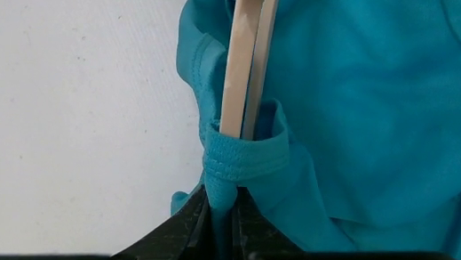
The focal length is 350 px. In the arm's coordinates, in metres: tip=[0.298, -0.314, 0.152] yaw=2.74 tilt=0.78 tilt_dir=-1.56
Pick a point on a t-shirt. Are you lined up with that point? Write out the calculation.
T-shirt: pixel (384, 150)
Going straight down, the gripper lands at: (291, 146)
Gap right in the picture: about 0.065 m
Gap up in the picture: about 0.005 m
Picture right, in the arm's axes = (cos(yaw), sin(yaw)) = (cos(2.74), sin(2.74)) = (-0.920, 0.391)
Picture up, in the arm's axes = (-sin(yaw), cos(yaw)) = (-0.391, -0.920)
Move = gap right * picture right + gap up * picture up = 0.065 * (-0.920, 0.391) + 0.005 * (-0.391, -0.920) = (-0.062, 0.021) m
Goal = tip + move = (0.298, -0.314) + (-0.062, 0.021) = (0.236, -0.293) m
Distance to move = sqrt((-0.062)^2 + 0.021^2) = 0.065 m
Lined up (within 0.02 m)? 0.065 >= 0.02, so no
